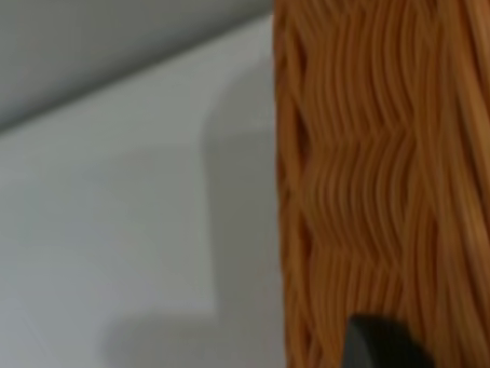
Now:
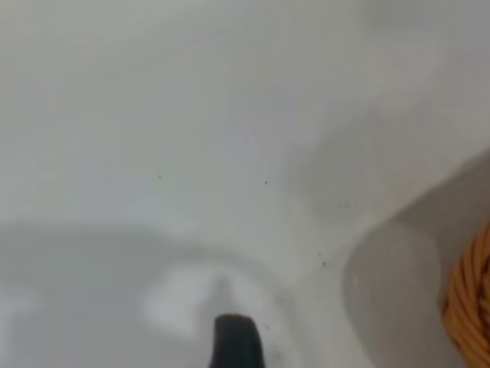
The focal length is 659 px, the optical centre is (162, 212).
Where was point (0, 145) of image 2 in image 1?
[45, 300]
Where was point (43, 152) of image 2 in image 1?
[84, 313]
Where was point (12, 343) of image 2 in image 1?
out of view
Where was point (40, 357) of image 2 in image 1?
out of view
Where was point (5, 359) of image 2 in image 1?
out of view
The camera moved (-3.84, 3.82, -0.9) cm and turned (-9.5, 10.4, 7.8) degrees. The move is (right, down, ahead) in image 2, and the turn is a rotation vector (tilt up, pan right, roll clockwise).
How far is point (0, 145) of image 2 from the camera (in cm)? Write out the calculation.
Match in image 1: (45, 300)
Lens distortion: small
With the camera's turn undone = (45, 300) rotated by (9.5, -10.4, -7.8) degrees = (-76, 216)
Shift in x = -76 − 0 = -76 px
Pixels from centre = -76 − 162 = -238 px
Depth = (focal length × move right − pixels from centre × move ahead) / shift = (659 × (-3.84) − (-238) × (-0.9)) / (-76) = (-2530.56 − 214.2) / (-76) = -2744.76 / (-76) = 36.1 cm
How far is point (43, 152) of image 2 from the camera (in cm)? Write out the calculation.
Match in image 1: (84, 313)
Lens distortion: small
With the camera's turn undone = (84, 313) rotated by (9.5, -10.4, -7.8) degrees = (-32, 223)
Shift in x = -32 − 43 = -75 px
Pixels from centre = -32 − 162 = -194 px
Depth = (focal length × move right − pixels from centre × move ahead) / shift = (659 × (-3.84) − (-194) × (-0.9)) / (-75) = (-2530.56 − 174.6) / (-75) = -2705.16 / (-75) = 36.1 cm
